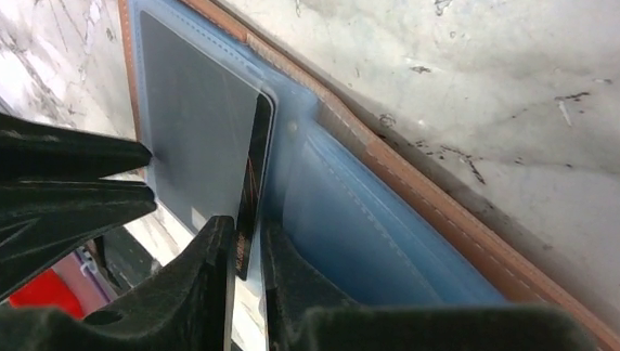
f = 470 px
[INFO] camera range to the spot at pixel (198, 184) (inches): 6
[INFO] depth reading for the spot at pixel (545, 80) (inches): 3
[INFO] the spot at pixel (567, 169) camera distance (inches): 3
[INFO] the spot at pixel (580, 286) range from camera (inches): 3
[INFO] the spot at pixel (272, 10) observed depth (inches): 4
[INFO] the spot at pixel (567, 169) to the spot at pixel (253, 250) straight line (inches): 4
[INFO] the spot at pixel (362, 204) depth (from camera) (inches): 4
